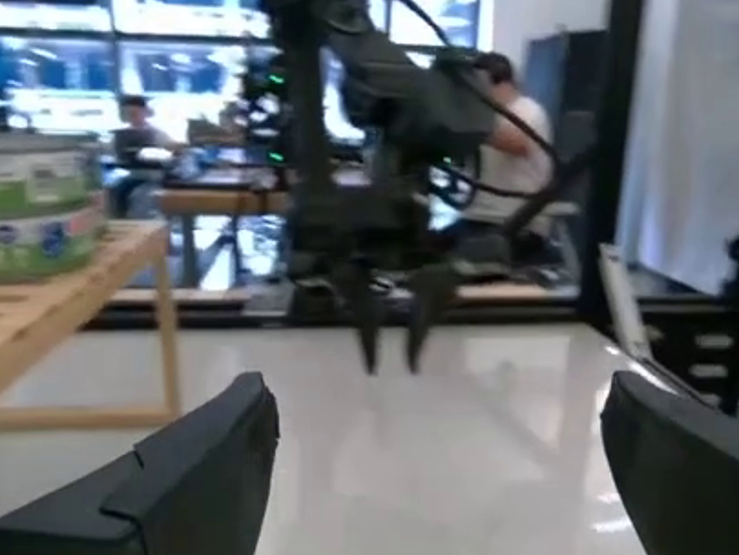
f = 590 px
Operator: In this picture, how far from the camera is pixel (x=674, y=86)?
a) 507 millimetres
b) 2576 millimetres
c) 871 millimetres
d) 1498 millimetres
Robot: b) 2576 millimetres
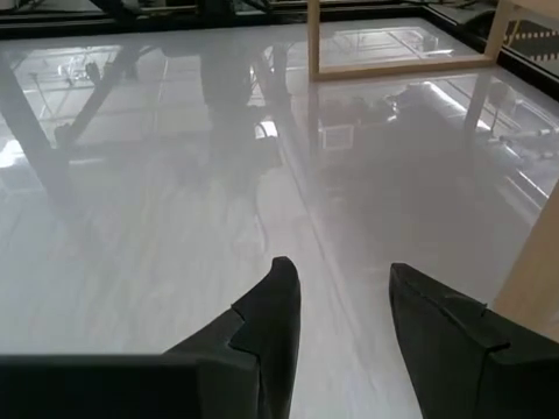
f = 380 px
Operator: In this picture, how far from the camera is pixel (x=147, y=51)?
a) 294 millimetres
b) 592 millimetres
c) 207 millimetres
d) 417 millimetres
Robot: b) 592 millimetres
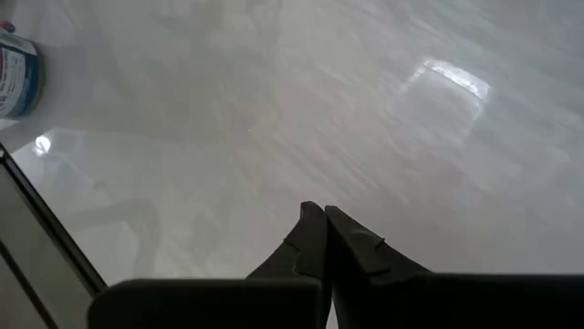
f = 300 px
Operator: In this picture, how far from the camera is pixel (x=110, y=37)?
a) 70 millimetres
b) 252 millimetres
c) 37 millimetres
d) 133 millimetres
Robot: b) 252 millimetres
